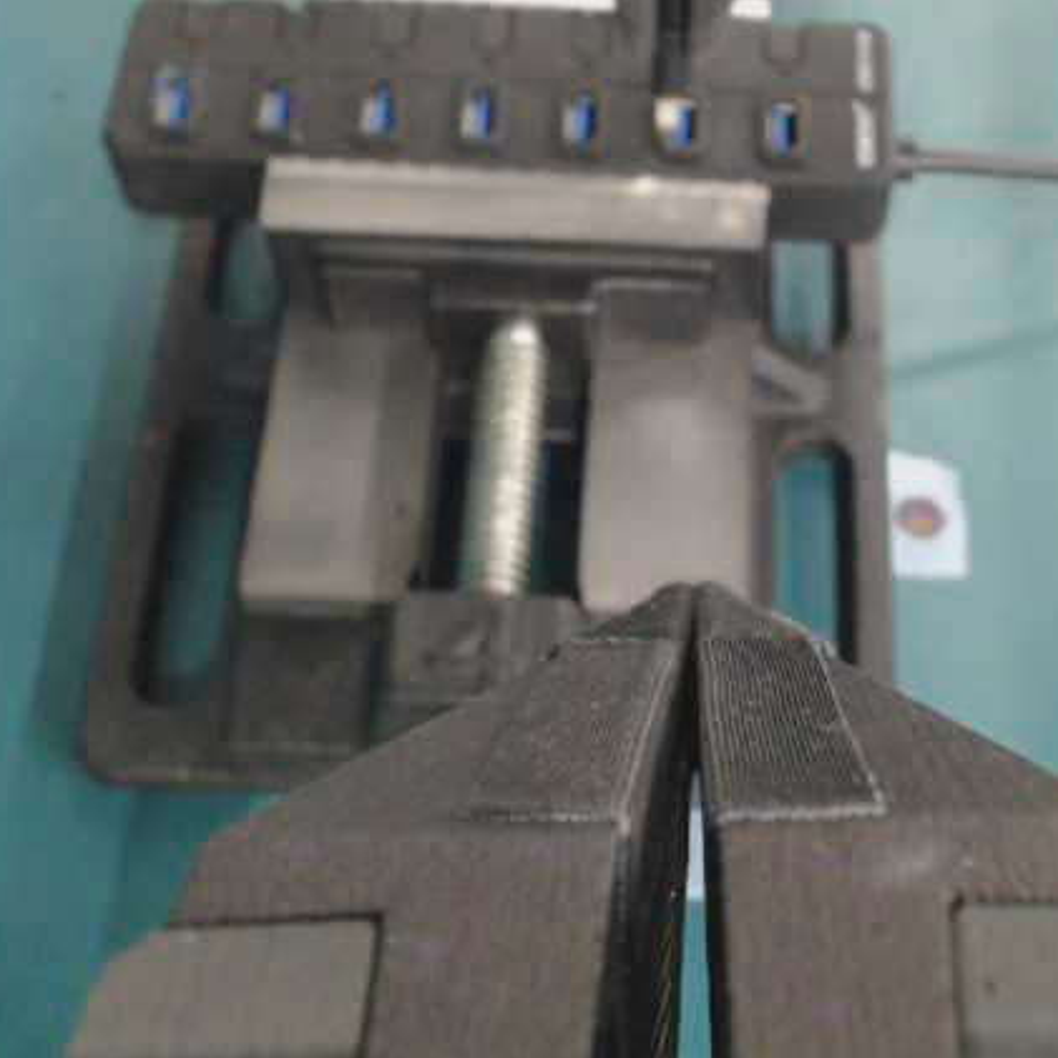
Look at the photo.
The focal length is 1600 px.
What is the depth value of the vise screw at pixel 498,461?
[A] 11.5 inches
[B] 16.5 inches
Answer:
[A] 11.5 inches
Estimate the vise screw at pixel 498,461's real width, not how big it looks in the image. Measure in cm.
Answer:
1.3 centimetres
